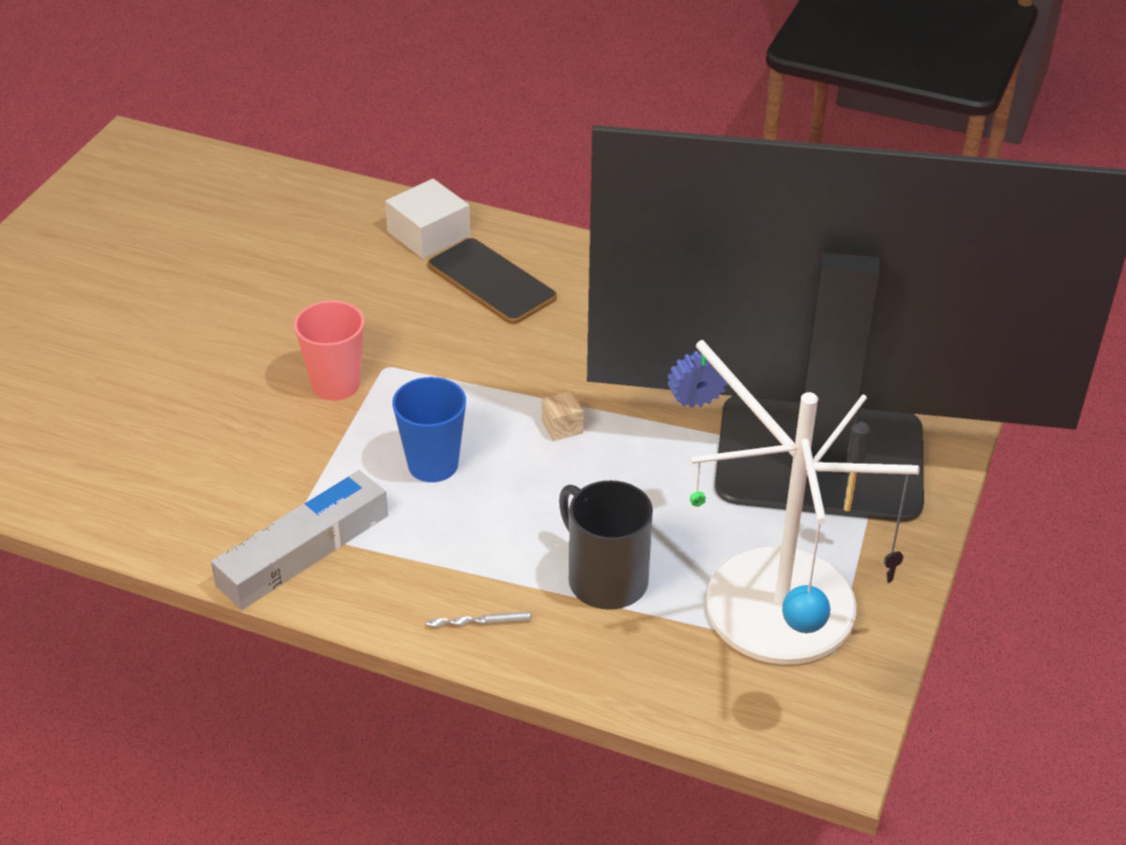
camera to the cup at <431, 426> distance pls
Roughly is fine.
1.8 meters
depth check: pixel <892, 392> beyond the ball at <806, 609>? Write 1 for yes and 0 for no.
1
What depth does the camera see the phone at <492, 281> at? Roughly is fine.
2.1 meters
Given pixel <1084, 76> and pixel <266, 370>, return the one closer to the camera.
pixel <266, 370>
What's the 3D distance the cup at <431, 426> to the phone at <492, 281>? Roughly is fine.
0.4 meters
